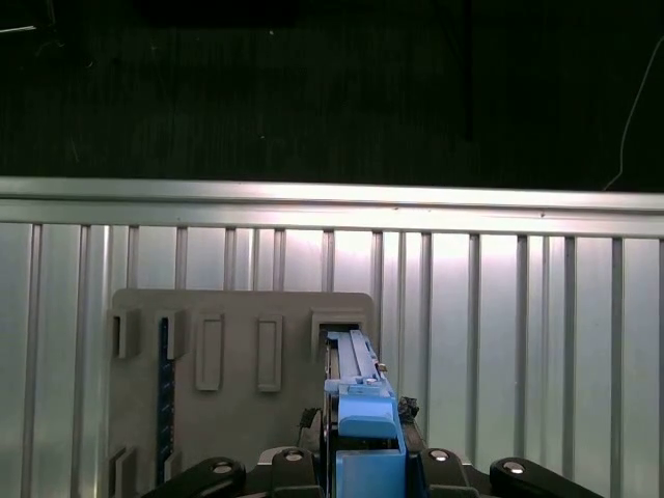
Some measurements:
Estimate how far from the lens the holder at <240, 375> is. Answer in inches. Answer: 12.6 inches
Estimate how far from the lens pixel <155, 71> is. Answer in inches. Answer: 45.4 inches
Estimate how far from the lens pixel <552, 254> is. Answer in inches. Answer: 13.2 inches
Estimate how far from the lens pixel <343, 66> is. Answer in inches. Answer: 45.6 inches
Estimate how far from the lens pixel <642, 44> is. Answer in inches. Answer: 46.2 inches
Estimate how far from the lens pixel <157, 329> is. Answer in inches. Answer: 11.7 inches
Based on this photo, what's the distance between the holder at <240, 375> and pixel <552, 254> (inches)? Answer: 10.6 inches
